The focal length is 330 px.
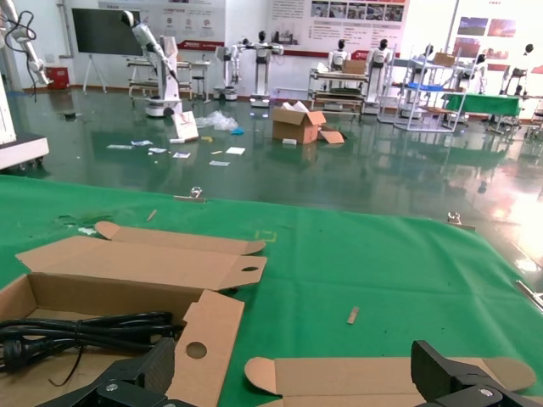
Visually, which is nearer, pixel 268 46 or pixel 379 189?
pixel 379 189

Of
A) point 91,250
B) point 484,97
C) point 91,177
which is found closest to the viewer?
point 91,250

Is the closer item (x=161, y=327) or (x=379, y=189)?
(x=161, y=327)

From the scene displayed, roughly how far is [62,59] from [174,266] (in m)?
6.653

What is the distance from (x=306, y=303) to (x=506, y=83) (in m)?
6.089

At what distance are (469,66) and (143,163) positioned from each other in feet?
15.787

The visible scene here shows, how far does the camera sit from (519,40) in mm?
4872

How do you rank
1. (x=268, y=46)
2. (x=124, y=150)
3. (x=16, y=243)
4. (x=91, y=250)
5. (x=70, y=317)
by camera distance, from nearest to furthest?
(x=70, y=317) < (x=91, y=250) < (x=16, y=243) < (x=124, y=150) < (x=268, y=46)

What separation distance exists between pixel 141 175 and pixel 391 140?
10.290 ft

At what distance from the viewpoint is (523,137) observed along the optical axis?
5029mm

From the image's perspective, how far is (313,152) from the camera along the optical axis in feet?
12.672

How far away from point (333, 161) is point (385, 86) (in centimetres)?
253.1

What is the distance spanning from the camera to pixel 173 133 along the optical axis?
13.591 ft

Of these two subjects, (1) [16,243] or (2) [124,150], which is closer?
(1) [16,243]

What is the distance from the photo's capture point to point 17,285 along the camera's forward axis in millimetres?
382

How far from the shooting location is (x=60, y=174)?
9.194ft

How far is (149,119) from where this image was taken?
4.728 meters

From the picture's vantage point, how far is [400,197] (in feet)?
9.408

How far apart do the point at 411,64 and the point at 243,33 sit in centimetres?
280.6

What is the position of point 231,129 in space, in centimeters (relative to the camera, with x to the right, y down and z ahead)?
(-55.7, -101.0, 440.0)

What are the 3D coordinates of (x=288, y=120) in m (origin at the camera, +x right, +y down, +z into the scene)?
(0.185, -1.011, 3.964)

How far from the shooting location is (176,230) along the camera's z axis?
0.627 metres

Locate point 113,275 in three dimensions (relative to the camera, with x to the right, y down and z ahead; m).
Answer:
(-0.198, 0.086, 0.408)
